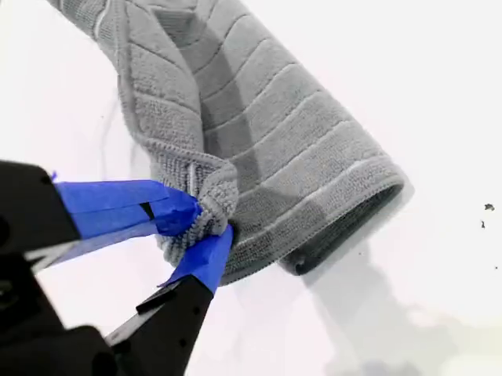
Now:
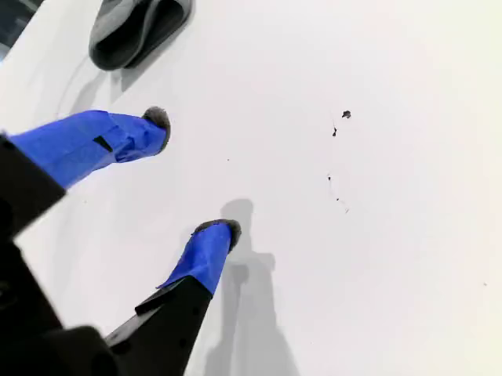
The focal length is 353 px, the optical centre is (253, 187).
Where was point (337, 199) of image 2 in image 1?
out of view
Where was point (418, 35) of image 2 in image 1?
out of view
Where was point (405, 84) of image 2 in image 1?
out of view
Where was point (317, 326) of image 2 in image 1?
out of view
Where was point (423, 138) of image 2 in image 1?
out of view
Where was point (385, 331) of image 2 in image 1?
out of view
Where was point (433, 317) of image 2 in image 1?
out of view
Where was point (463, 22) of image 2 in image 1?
out of view
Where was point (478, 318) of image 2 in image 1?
out of view
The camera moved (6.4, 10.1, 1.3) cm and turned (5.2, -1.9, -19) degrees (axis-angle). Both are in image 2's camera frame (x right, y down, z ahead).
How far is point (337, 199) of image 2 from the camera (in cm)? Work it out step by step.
In image 1: out of view, so can't triangulate
Estimated depth ≈ 13.3 cm
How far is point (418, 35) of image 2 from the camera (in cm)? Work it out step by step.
In image 1: out of view, so can't triangulate
Estimated depth ≈ 13.2 cm
